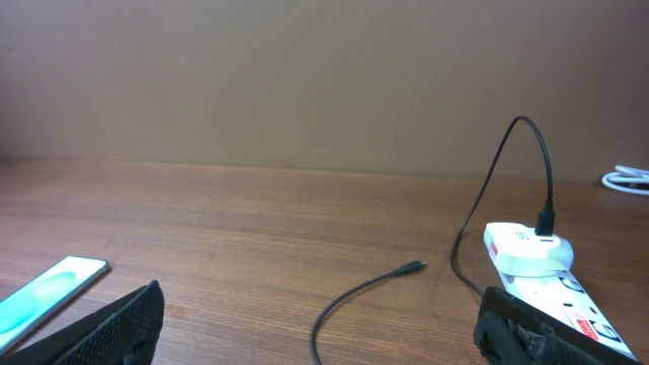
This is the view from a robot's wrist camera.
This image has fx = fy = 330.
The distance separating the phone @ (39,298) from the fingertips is 0.411 m.
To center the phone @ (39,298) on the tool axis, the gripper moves 0.308 m left and 0.191 m down.
